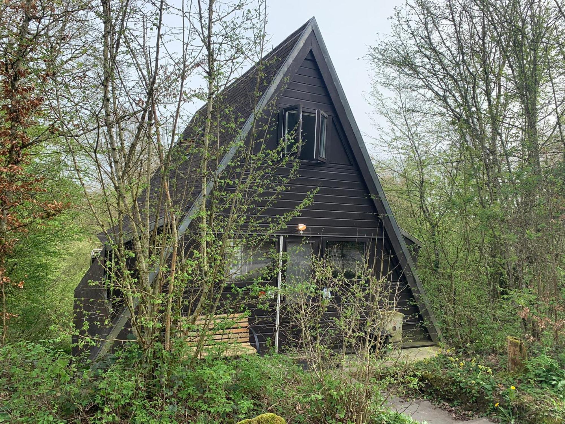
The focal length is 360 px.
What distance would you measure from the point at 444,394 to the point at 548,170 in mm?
3621

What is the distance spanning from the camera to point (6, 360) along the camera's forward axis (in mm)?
3209

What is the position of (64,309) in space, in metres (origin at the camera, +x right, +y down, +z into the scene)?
(-4.49, 2.01, 7.36)

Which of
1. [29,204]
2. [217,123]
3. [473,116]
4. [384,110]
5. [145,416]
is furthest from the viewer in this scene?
[384,110]

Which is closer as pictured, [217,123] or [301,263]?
[217,123]

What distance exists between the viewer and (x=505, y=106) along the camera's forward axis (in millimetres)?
6195

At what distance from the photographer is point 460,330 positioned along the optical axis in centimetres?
624

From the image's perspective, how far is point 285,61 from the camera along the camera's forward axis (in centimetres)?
631

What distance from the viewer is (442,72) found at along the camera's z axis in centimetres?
671

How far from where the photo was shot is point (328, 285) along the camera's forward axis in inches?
170

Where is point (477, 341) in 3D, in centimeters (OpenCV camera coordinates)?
(327, 216, 597)

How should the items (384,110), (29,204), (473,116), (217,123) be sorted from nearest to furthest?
(217,123), (29,204), (473,116), (384,110)

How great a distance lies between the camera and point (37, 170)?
17.8ft

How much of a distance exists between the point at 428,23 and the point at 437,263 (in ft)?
15.5

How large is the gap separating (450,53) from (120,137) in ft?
19.9

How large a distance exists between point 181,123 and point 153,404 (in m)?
2.56

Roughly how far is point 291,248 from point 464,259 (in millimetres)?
3282

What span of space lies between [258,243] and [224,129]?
8.12 ft

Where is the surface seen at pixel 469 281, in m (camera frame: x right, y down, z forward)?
(3.46, 1.29, 6.61)

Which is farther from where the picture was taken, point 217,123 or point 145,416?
point 217,123

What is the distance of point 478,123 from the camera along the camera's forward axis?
6.34 meters

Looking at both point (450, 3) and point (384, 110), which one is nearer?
point (450, 3)

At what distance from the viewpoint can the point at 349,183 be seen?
7223 mm
